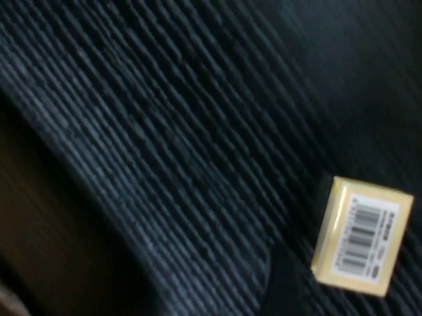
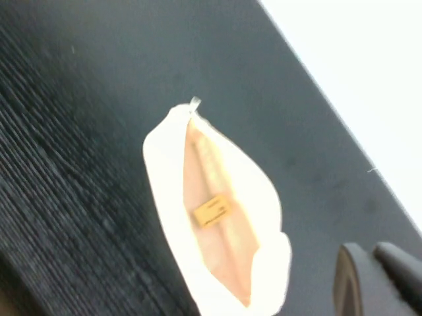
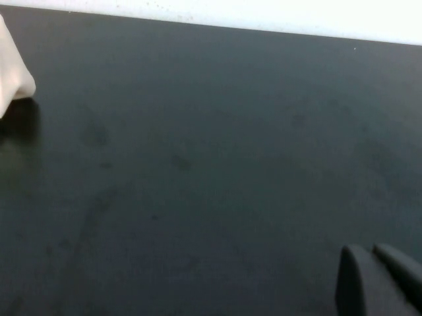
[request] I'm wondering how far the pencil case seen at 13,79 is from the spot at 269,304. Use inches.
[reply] 10.9
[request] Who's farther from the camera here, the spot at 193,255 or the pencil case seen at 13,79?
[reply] pencil case seen at 13,79
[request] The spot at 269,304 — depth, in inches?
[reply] 9.6
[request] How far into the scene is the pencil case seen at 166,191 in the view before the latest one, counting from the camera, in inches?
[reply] 13.7
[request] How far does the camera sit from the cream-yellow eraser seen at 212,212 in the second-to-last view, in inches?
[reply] 15.8
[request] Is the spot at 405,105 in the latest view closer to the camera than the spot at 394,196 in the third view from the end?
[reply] nope
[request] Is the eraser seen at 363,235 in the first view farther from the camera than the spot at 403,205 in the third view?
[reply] nope
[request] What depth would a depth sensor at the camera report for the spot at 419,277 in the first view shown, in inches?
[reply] 5.4
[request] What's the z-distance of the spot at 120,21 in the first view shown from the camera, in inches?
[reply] 5.0
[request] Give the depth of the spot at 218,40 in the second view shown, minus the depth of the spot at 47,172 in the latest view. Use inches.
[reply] 5.0
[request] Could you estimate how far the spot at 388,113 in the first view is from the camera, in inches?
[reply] 5.1
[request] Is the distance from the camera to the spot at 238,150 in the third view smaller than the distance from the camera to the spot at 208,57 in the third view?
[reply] yep
